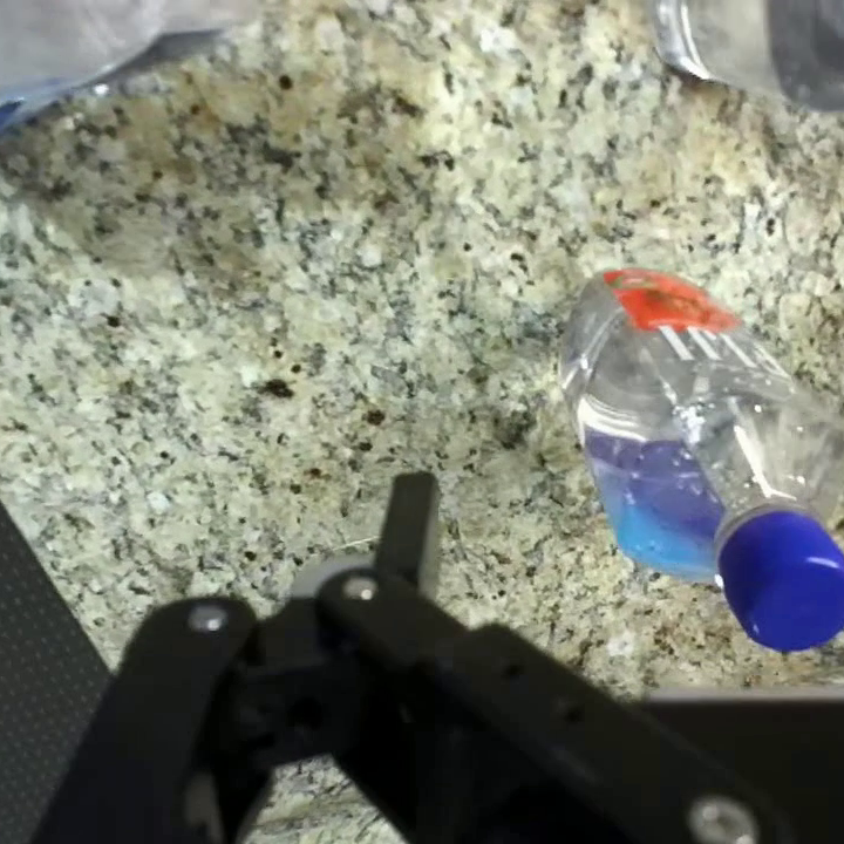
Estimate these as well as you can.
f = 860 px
**Question:** In the real world, how wide is the blue cap at pixel (788,576)? (in inches) No need to be exact. Digits only.
**Answer:** 1

**Question:** Find which of the speckled-granite ledge and the blue-capped bottle at pixel (715,447) lies farther from the camera.
**Answer:** speckled-granite ledge

